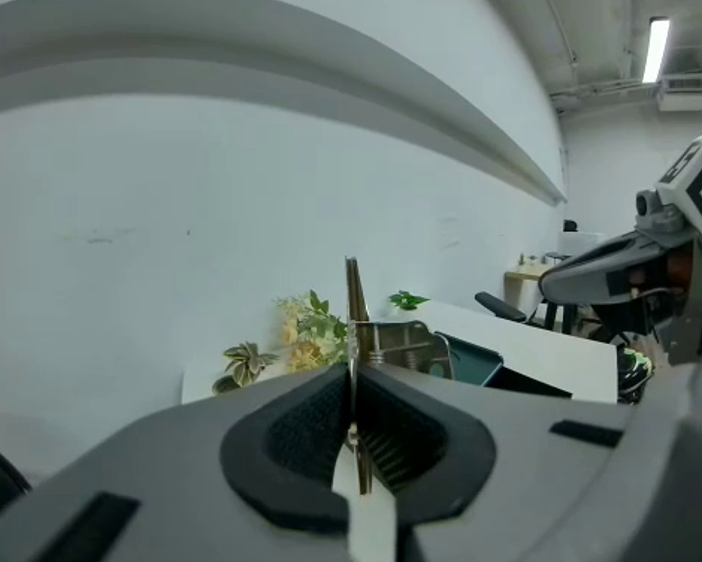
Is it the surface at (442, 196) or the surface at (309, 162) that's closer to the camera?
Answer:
The surface at (309, 162), I think.
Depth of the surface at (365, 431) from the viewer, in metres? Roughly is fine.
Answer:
Roughly 0.11 m from the viewpoint.
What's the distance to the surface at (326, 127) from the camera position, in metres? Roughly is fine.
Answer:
It's about 0.48 m away.
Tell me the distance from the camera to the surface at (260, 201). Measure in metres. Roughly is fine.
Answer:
About 0.43 m from the camera.
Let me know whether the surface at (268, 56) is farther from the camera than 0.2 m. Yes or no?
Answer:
yes
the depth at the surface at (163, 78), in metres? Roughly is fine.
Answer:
Close to 0.25 m.
